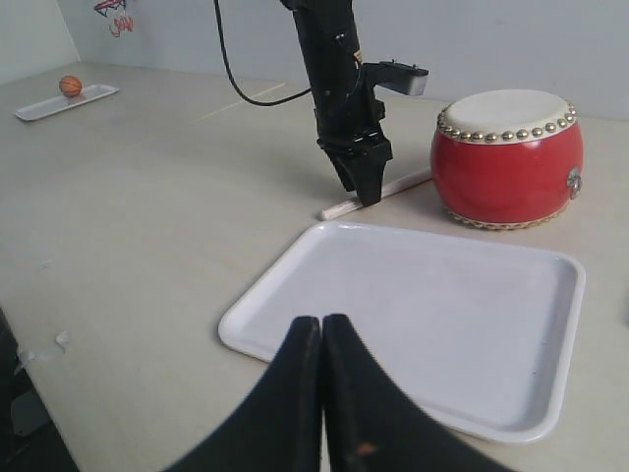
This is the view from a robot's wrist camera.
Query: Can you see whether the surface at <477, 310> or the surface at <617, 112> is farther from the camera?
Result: The surface at <617, 112> is the more distant one.
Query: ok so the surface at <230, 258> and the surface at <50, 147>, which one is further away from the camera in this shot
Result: The surface at <50, 147> is further.
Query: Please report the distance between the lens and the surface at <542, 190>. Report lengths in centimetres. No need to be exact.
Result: Roughly 44 cm.
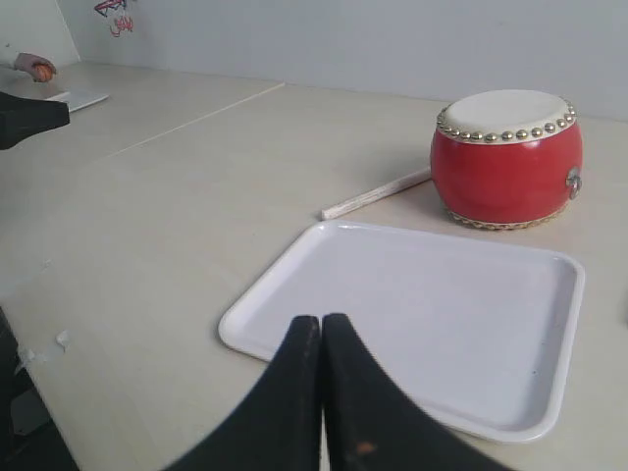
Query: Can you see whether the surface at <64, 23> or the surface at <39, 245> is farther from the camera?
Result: The surface at <64, 23> is the more distant one.
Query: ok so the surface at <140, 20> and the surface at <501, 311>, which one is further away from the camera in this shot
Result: The surface at <140, 20> is further.
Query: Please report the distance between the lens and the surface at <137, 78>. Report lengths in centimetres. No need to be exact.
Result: Roughly 141 cm.
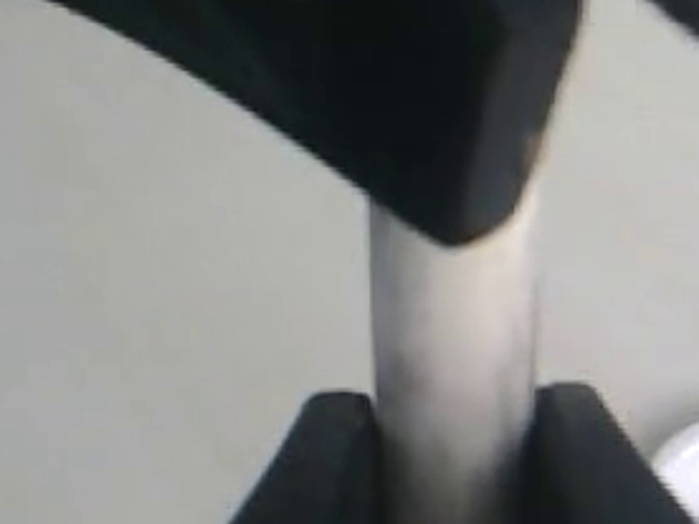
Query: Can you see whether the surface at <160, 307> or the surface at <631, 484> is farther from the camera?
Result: The surface at <160, 307> is the more distant one.
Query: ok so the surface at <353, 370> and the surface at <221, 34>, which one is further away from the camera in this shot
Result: The surface at <353, 370> is further.
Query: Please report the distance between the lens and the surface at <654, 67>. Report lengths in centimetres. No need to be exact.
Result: Roughly 48 cm.
